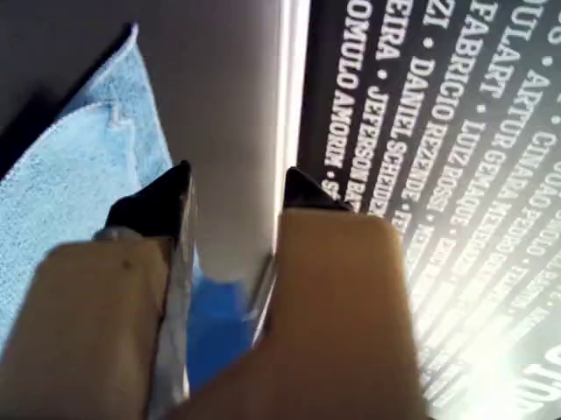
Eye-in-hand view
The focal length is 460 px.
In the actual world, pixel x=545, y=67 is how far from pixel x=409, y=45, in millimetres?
153 millimetres
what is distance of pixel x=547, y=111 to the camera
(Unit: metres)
0.559 metres
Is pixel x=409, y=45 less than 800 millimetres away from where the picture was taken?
yep
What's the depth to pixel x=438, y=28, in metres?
0.517 metres
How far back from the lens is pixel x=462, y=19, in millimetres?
502 millimetres
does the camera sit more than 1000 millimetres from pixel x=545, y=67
nope
